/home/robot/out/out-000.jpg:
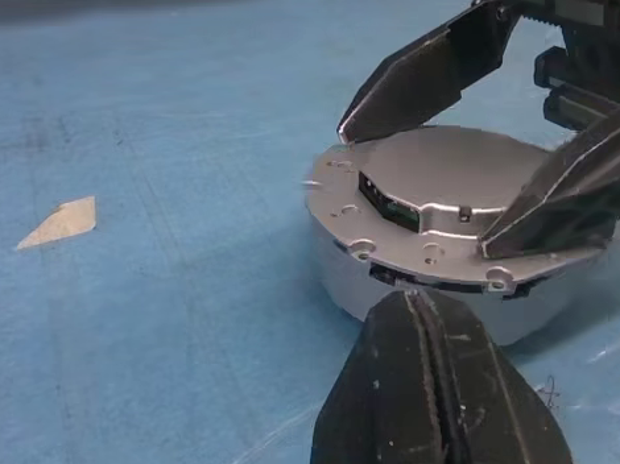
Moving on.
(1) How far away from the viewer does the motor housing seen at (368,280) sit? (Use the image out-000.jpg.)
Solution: 13.9 centimetres
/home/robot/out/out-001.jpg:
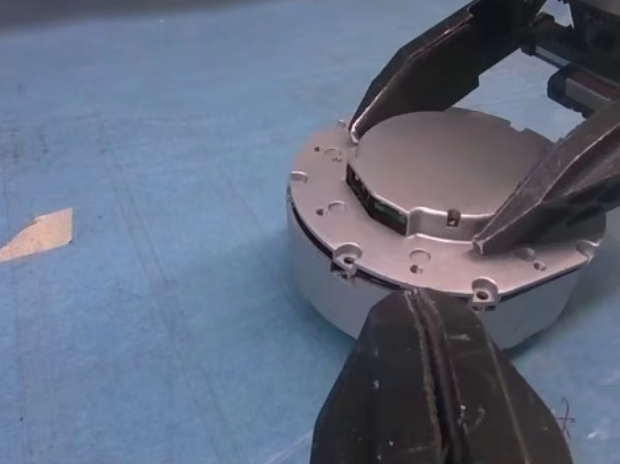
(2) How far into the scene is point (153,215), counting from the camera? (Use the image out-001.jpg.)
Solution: 21.2 centimetres
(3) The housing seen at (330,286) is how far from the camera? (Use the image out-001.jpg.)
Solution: 14.2 centimetres
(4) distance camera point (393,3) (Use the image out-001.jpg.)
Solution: 46.6 centimetres
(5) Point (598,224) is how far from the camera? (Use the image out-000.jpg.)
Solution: 13.0 centimetres
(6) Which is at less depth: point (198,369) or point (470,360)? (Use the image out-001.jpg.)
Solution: point (470,360)
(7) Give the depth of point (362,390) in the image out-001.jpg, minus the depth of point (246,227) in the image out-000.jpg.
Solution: -14.2 centimetres
